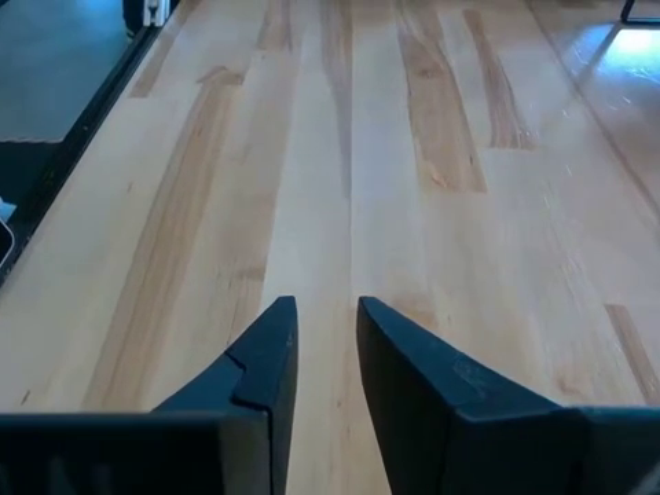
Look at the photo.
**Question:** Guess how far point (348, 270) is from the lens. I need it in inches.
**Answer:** I'd estimate 9.7 in.

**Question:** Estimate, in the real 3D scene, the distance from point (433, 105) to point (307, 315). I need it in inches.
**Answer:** 8.5 in

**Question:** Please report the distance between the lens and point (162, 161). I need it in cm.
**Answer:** Depth: 29.7 cm.

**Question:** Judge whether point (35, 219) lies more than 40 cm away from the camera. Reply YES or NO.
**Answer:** NO

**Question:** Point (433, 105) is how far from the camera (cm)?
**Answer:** Around 35.6 cm.

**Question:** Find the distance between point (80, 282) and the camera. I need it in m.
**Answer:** 0.229 m or so.

